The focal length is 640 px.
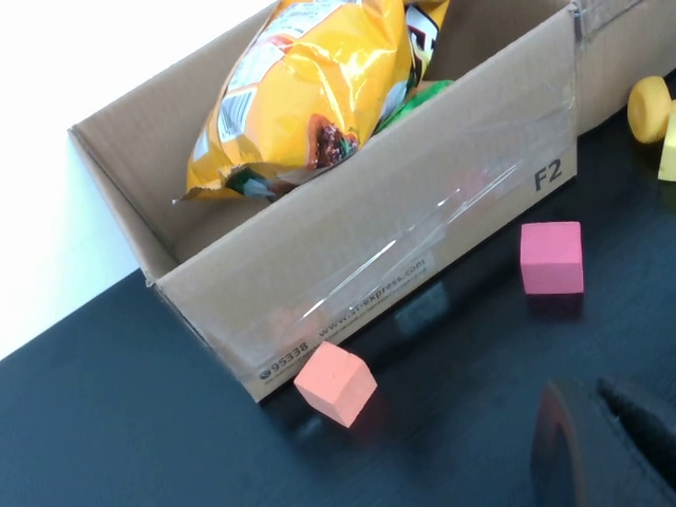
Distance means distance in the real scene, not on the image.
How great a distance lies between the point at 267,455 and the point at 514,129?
281 millimetres

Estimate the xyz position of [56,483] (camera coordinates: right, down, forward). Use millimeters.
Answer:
(-207, 165, 479)

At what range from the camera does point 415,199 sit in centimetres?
42.4

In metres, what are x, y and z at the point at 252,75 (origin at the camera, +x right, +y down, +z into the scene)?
(-0.043, -0.099, 0.339)

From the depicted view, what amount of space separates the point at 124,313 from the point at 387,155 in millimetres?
311

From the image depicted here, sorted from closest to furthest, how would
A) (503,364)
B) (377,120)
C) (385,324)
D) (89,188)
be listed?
(377,120) → (503,364) → (385,324) → (89,188)

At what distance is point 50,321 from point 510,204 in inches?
16.59

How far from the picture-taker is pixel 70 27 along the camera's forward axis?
0.46 m

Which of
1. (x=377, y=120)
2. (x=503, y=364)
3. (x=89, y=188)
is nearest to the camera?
(x=377, y=120)

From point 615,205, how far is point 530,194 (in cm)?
6.2

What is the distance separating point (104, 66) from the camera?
0.49 meters

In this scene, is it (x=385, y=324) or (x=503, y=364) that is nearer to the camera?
(x=503, y=364)

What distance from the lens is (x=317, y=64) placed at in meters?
0.34

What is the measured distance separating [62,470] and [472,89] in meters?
0.40

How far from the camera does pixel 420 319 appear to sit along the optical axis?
47.2 cm

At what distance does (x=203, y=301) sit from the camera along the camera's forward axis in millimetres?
374

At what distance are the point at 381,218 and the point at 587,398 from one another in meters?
0.32

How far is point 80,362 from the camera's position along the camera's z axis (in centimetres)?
55.3

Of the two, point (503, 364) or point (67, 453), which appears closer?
point (503, 364)

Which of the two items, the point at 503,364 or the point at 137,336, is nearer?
the point at 503,364

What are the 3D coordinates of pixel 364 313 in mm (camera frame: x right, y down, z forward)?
(23, 38, 469)

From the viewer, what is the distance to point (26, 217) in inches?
20.67

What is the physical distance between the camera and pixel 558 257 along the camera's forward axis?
1.435 ft
